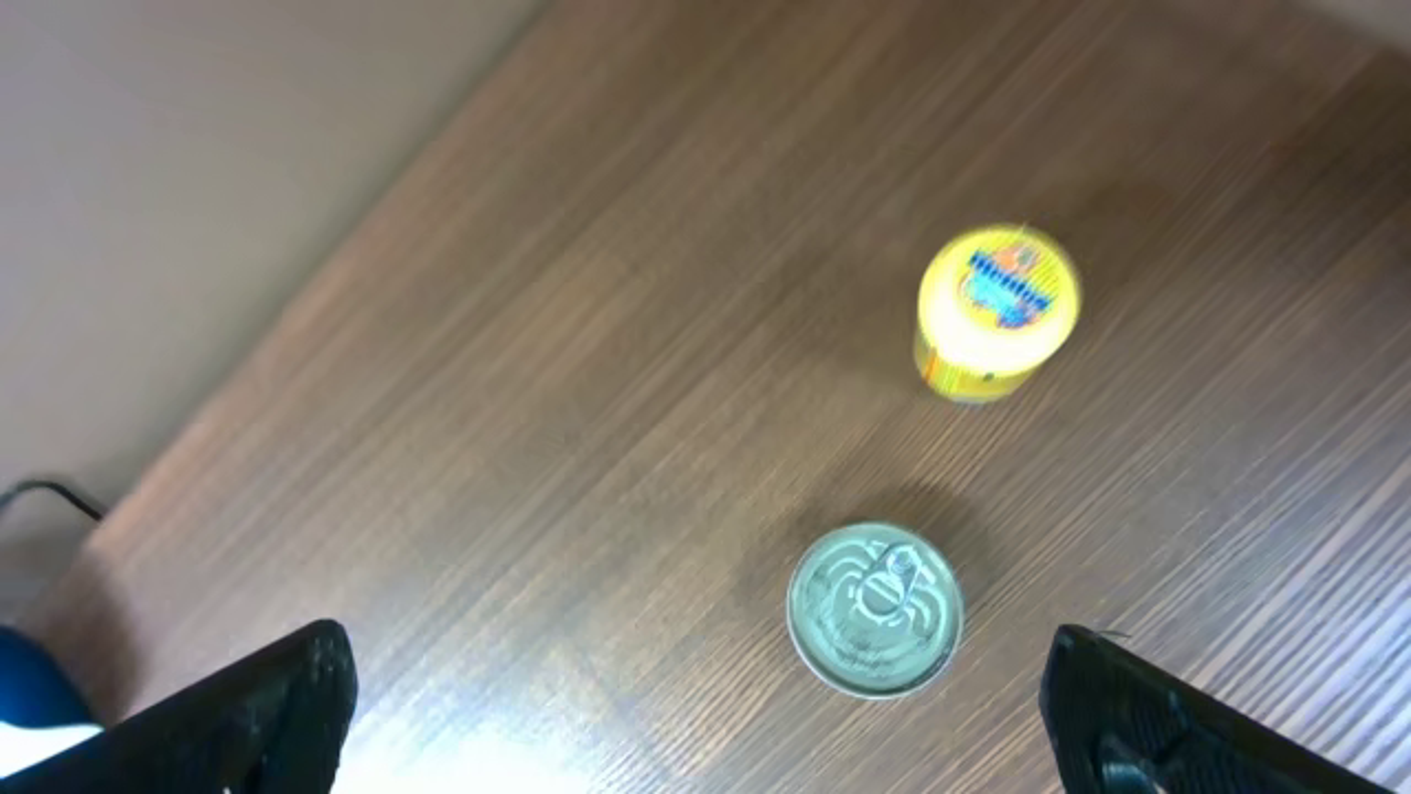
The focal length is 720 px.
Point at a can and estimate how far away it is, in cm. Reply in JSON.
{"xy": [1002, 296], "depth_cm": 26.2}
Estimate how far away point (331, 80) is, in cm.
40.5
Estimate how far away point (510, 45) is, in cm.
46.5
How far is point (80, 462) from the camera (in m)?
0.454
